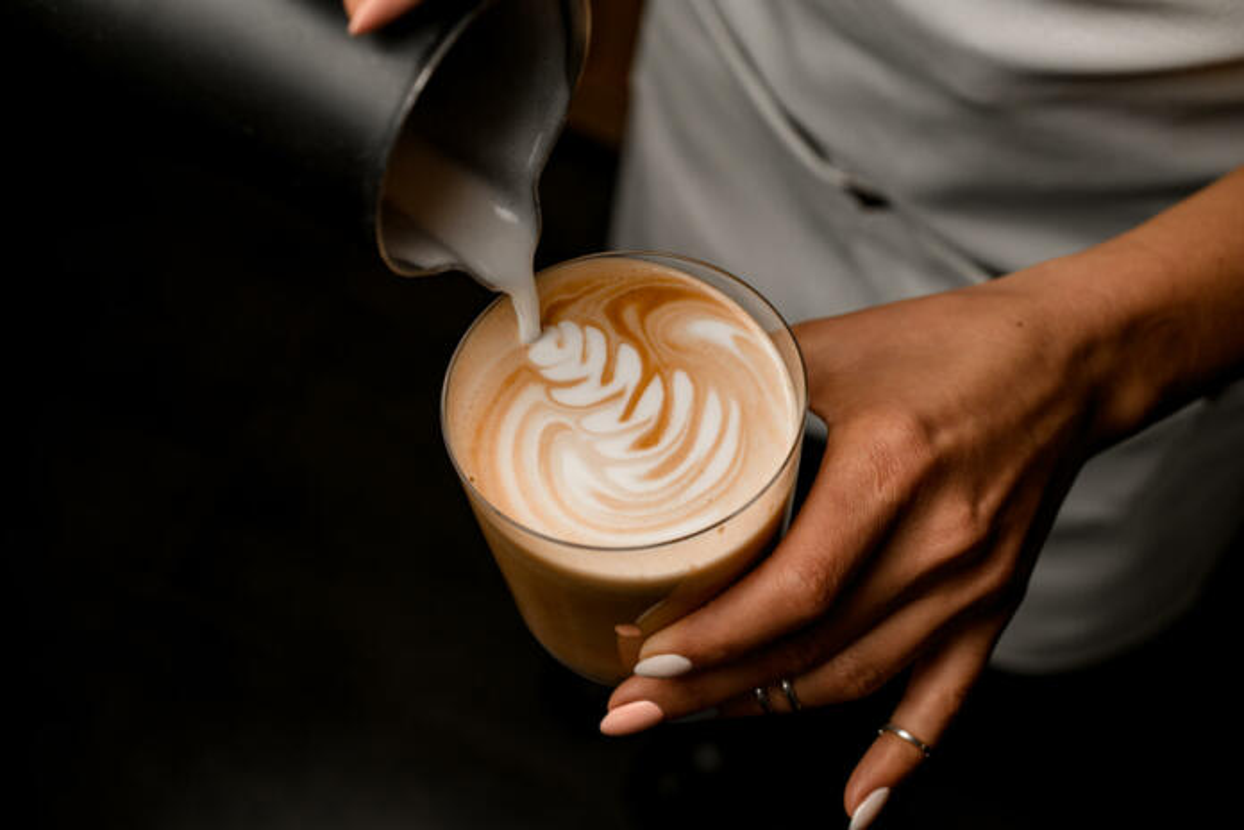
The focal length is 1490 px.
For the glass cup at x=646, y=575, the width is 0.093 m.
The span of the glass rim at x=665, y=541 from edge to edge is 0.084 m.
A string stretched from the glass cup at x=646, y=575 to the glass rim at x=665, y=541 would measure 0.011 m.
